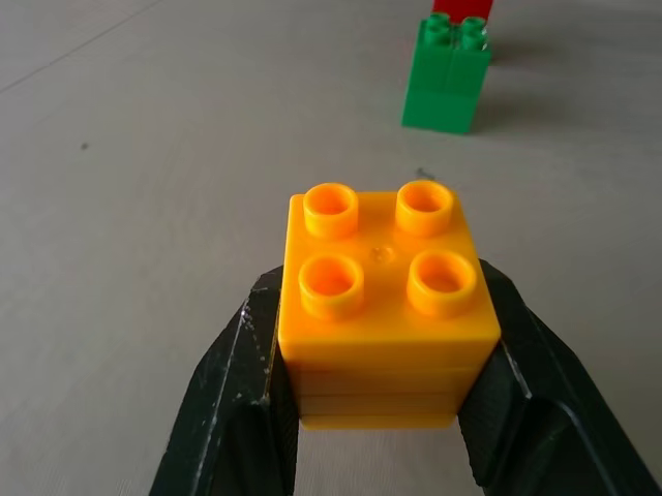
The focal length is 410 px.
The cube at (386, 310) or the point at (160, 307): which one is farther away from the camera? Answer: The point at (160, 307)
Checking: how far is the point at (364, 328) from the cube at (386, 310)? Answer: 0.5 cm
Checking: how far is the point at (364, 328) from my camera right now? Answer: 6.2 cm
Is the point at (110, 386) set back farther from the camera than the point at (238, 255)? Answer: No
